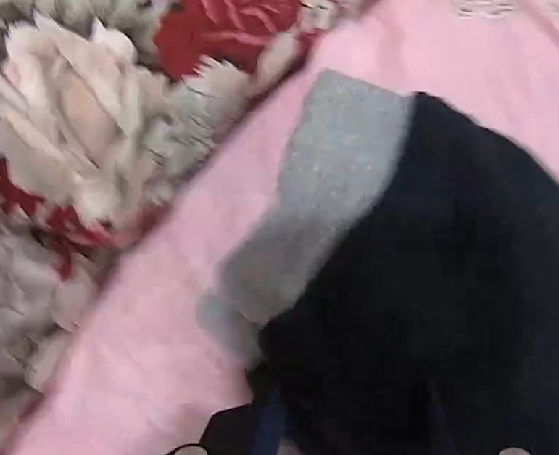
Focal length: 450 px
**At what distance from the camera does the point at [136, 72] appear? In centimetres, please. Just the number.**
14.6

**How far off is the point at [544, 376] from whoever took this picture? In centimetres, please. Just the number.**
12.7

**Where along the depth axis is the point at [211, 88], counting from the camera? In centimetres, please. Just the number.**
17.7

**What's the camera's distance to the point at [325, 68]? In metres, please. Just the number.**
0.227

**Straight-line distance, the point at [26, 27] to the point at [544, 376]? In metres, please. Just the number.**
0.212

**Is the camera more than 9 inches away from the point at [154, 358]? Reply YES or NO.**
NO

